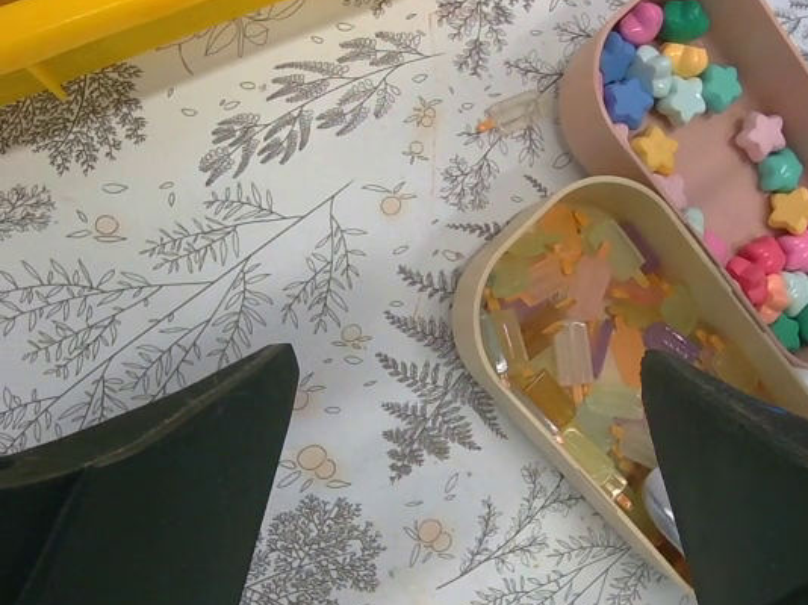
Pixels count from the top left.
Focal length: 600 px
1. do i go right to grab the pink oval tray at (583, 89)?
Yes
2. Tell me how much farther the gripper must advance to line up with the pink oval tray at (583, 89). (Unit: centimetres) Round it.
14 cm forward.
